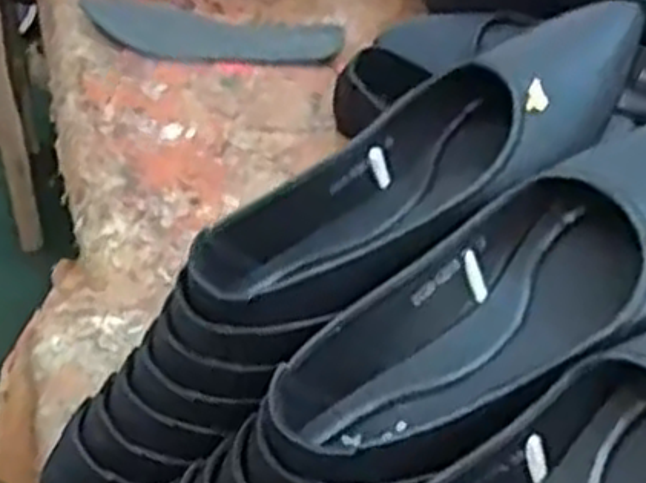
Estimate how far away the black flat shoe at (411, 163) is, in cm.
50.5
